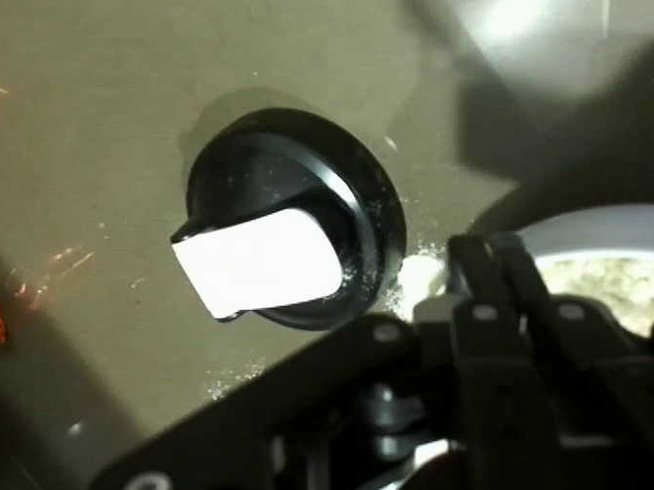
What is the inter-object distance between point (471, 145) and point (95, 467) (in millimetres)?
385

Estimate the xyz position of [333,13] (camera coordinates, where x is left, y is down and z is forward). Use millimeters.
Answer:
(-2, -83, 250)

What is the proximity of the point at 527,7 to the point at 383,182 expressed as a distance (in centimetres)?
8.4

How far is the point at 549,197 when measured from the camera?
0.243 m

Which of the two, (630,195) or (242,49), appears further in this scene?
(242,49)

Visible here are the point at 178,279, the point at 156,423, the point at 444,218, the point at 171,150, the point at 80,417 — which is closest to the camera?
the point at 444,218

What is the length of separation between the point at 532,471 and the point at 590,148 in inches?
6.69

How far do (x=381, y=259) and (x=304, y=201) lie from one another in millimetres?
42

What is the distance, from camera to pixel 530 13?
0.216 meters

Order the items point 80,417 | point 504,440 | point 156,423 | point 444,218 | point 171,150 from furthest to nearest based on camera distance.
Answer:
point 80,417
point 156,423
point 171,150
point 444,218
point 504,440

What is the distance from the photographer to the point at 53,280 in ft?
1.378

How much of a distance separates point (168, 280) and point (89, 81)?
105 millimetres

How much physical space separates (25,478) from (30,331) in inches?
6.68

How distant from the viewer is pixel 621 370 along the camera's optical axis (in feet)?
0.331

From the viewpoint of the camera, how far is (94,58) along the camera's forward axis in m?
0.319

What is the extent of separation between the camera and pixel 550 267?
18.0cm

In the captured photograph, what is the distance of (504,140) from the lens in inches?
9.48

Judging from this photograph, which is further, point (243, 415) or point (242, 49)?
point (242, 49)

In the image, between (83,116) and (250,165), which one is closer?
(250,165)

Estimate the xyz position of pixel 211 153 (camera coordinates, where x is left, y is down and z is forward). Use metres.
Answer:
(0.045, -0.037, 0.282)

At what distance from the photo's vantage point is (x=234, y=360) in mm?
375

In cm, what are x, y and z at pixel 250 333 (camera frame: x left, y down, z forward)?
(3.8, 4.4, 35.8)

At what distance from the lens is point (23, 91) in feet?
1.159
